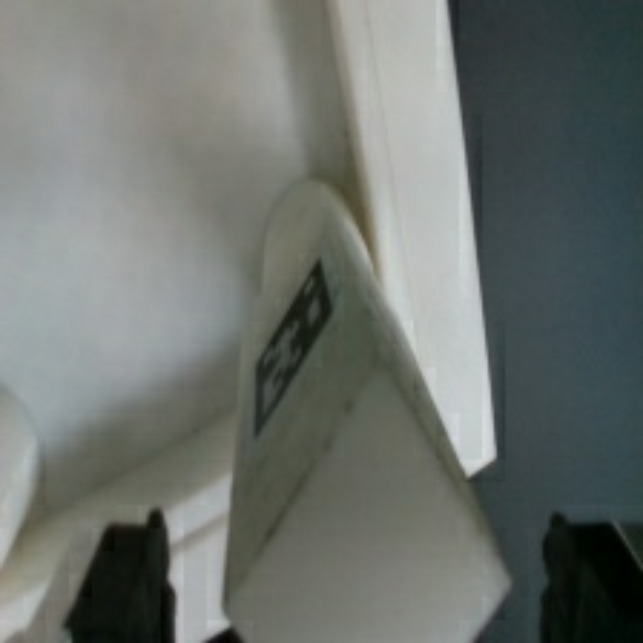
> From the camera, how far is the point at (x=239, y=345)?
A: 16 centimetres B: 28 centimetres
A
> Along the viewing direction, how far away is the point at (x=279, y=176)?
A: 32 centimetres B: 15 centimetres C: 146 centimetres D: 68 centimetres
B
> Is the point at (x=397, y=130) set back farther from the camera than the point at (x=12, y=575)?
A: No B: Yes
A
